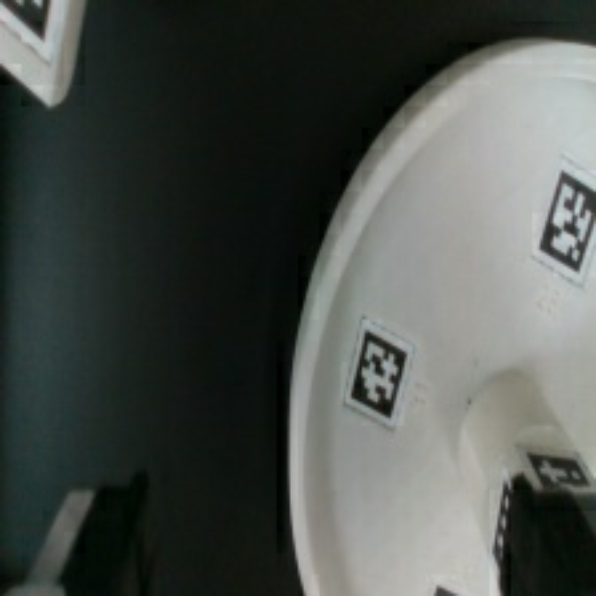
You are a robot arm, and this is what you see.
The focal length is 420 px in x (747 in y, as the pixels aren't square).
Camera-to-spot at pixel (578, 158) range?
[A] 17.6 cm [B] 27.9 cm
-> A
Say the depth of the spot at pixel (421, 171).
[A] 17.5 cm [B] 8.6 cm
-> A
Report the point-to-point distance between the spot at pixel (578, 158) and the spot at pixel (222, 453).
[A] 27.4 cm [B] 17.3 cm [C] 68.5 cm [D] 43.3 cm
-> B
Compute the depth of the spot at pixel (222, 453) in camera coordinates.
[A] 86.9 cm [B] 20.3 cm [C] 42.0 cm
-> B
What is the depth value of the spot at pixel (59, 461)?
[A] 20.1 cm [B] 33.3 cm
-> A
